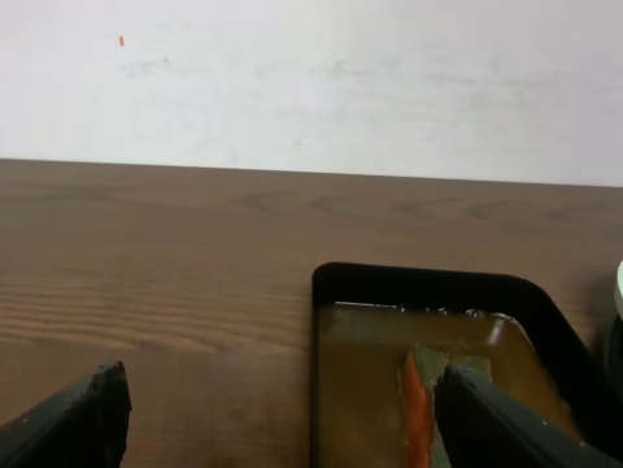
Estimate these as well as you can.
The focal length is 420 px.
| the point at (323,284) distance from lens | 0.365 meters |
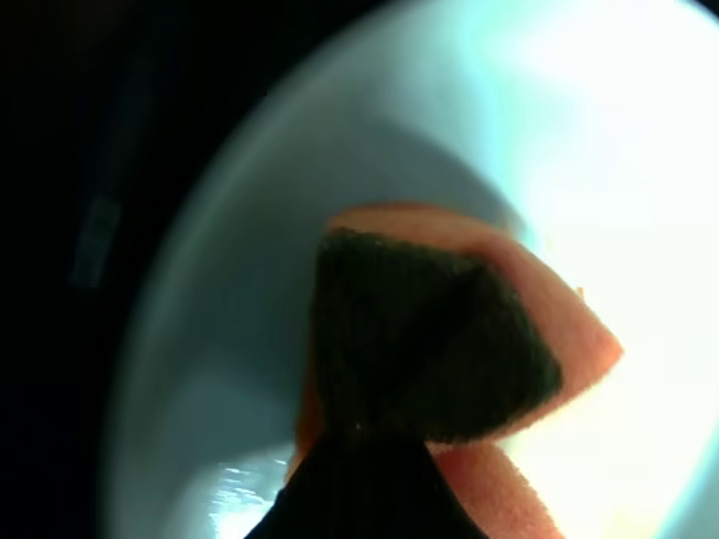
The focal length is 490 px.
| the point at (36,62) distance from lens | 0.073 meters |
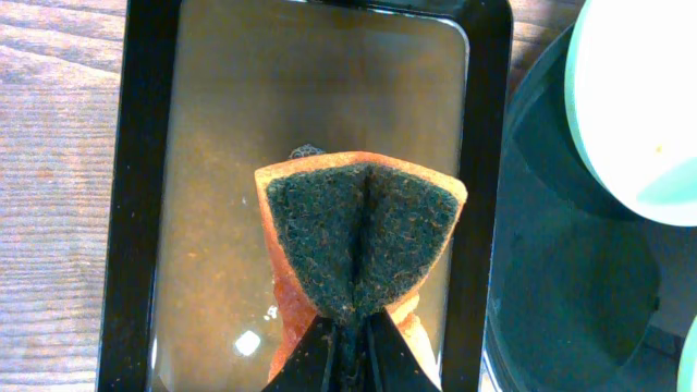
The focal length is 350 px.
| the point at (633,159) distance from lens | 0.220 meters |
